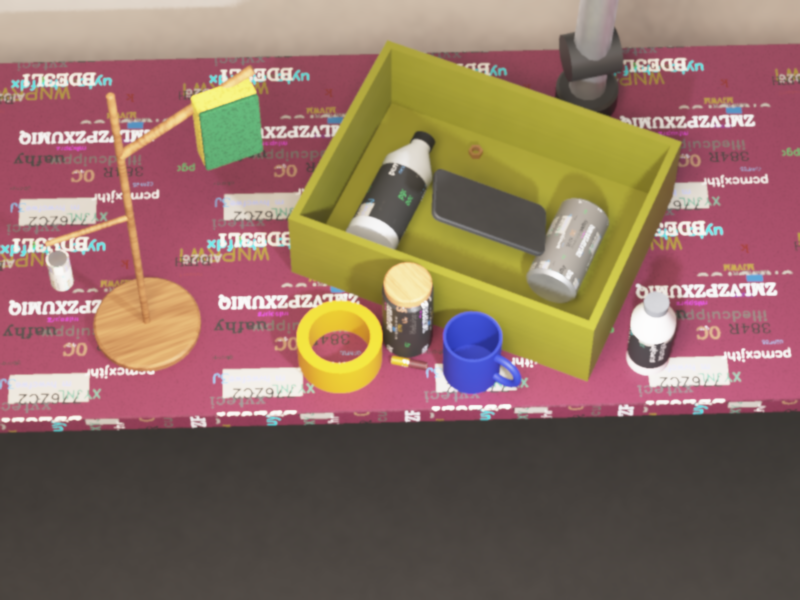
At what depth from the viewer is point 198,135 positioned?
2.843 metres

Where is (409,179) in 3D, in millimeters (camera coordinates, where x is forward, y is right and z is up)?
(3188, 12, 152)

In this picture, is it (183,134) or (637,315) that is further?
(183,134)

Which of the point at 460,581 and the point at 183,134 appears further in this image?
the point at 460,581

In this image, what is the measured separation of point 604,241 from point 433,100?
0.293m

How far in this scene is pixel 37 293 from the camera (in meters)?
3.175

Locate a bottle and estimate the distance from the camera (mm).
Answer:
(651, 335), 3036 mm

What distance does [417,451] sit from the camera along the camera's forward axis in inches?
158.33

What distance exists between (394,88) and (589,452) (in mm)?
940

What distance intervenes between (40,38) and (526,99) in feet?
2.572

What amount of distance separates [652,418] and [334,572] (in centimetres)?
57.4

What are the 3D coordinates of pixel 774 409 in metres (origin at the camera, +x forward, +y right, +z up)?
(3.111, 0.460, -0.134)

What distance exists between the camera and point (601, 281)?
3.180 m

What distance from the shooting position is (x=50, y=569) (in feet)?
12.834

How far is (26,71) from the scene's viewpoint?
11.025ft

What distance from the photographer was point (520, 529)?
12.953 ft

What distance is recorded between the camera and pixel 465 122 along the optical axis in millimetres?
3293
